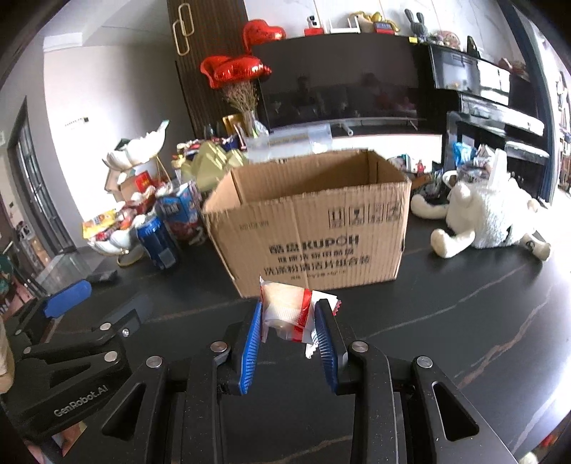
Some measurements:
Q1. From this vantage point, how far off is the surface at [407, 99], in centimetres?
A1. 120.7

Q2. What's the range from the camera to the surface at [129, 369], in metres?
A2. 0.064

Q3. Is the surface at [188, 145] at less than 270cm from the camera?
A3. yes

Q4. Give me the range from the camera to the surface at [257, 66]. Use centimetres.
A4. 102.6

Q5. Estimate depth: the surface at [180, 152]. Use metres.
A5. 1.439

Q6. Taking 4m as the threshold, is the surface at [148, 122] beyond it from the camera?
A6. no

